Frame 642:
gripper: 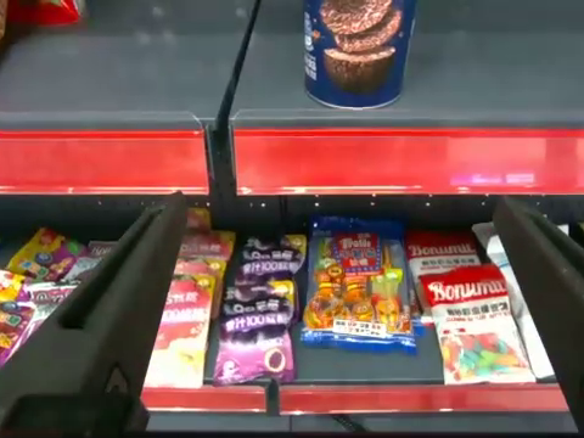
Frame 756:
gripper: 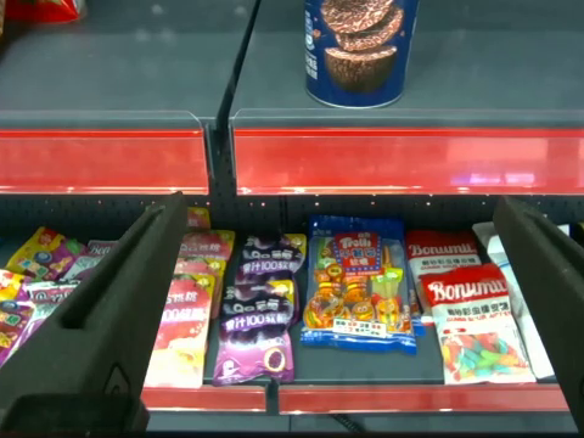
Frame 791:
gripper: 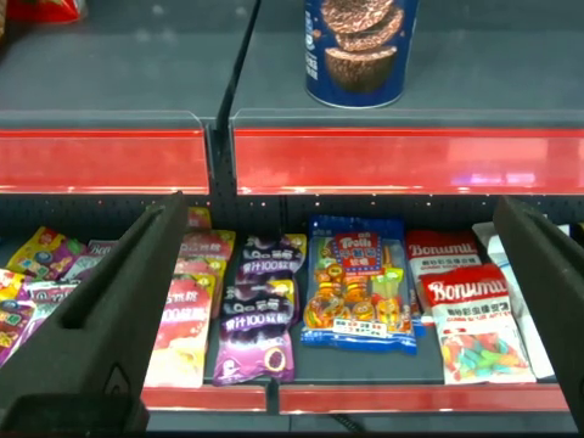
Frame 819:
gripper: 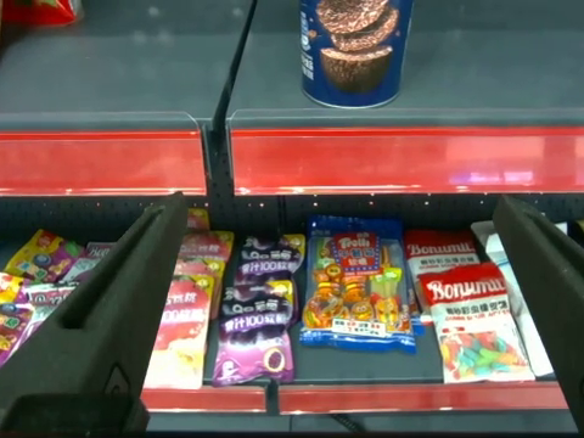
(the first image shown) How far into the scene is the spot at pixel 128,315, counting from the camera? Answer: Approx. 8.4 centimetres.
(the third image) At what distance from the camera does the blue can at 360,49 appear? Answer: Approx. 24.9 centimetres.
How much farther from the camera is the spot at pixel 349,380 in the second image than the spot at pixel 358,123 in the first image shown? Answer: 24.5 centimetres.
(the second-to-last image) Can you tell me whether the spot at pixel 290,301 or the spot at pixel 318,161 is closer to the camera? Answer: The spot at pixel 318,161.
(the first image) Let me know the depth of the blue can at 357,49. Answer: Approx. 25.0 centimetres.
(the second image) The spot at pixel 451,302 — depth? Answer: Approx. 56.1 centimetres.
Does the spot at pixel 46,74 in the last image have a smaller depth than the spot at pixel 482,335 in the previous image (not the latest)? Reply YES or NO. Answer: YES.
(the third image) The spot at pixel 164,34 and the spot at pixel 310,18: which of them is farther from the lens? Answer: The spot at pixel 164,34.
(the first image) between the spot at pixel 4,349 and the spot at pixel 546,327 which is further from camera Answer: The spot at pixel 4,349.
